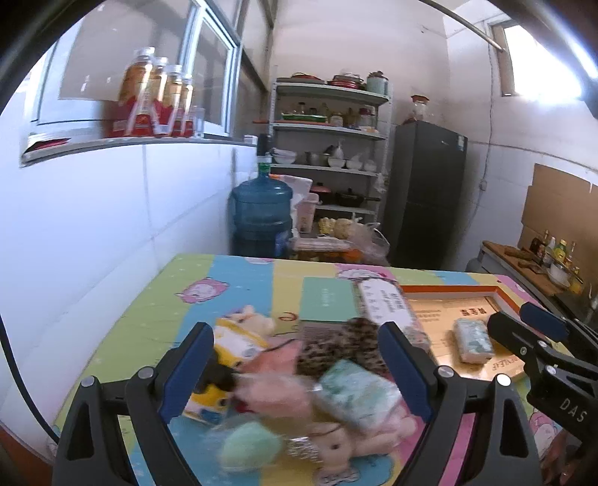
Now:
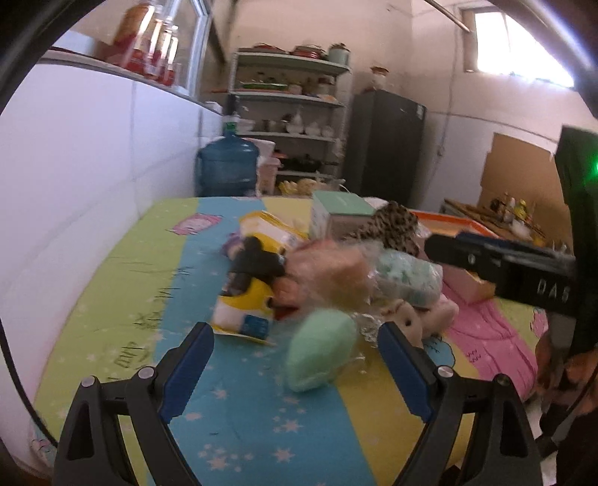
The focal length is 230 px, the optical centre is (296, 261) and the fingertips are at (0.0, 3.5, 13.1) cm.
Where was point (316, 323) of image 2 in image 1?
[242, 435]
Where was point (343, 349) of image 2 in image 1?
[261, 457]
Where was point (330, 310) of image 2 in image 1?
[258, 427]
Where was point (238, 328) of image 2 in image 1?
[197, 415]
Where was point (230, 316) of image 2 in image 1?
[191, 406]
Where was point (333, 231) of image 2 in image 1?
[305, 334]
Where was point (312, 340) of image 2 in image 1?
[238, 445]
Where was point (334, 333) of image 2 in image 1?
[255, 445]
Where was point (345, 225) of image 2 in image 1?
[317, 330]
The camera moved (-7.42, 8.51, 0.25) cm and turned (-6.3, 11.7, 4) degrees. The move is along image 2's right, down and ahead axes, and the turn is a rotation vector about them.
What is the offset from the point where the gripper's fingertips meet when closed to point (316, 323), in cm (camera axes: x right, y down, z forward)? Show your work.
Same point in image 1: (242, 435)
Lens distortion: too large to triangulate
Depth by eye ≈ 13.9 cm
Right of the camera ≈ 1.2 cm
Down from the camera ≈ 3.9 cm
Offset = (right, down, depth) − fingertips = (1.2, 3.9, 13.9) − (0.0, 3.5, 13.1) = (1.2, 0.4, 0.8) cm
Is that point where the fingertips would close? maybe
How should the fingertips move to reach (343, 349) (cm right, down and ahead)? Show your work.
Same point in image 1: (261, 457)
Lens distortion: too large to triangulate
Depth by eye ≈ 13.4 cm
Right of the camera ≈ 2.9 cm
Down from the camera ≈ 5.5 cm
Offset = (right, down, depth) − fingertips = (2.9, 5.5, 13.4) − (0.0, 3.5, 13.1) = (2.9, 2.0, 0.3) cm
Is that point where the fingertips would close? no
